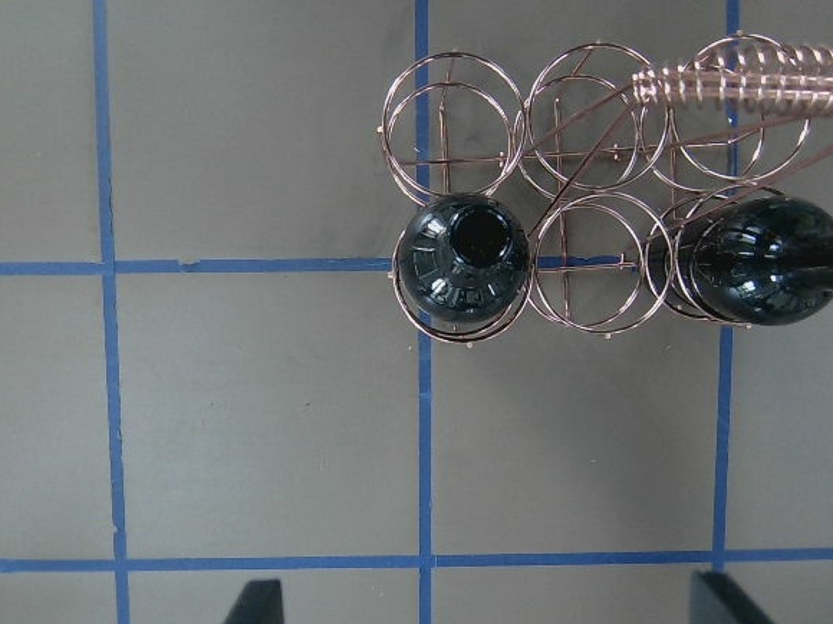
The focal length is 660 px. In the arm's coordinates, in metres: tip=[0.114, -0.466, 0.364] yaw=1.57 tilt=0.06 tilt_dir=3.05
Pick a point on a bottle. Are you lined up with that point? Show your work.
Bottle: pixel (463, 251)
Going straight down, the gripper lands at: (447, 402)
Error right in the image ≈ 0.002 m
Error up in the image ≈ 0.093 m
Image right, in the arm's axes = (cos(yaw), sin(yaw)) = (cos(1.57), sin(1.57)) = (0.001, 1.000)
Image up, in the arm's axes = (-sin(yaw), cos(yaw)) = (-1.000, 0.001)
Move = error right × image right + error up × image up = 0.002 × (0.001, 1.000) + 0.093 × (-1.000, 0.001) = (-0.093, 0.002) m
Target = tip + move = (0.114, -0.466) + (-0.093, 0.002) = (0.021, -0.464) m
Distance to move = √((-0.093)² + 0.002²) = 0.093 m
Lined up (within 0.02 m)? 0.093 ≥ 0.02, so no
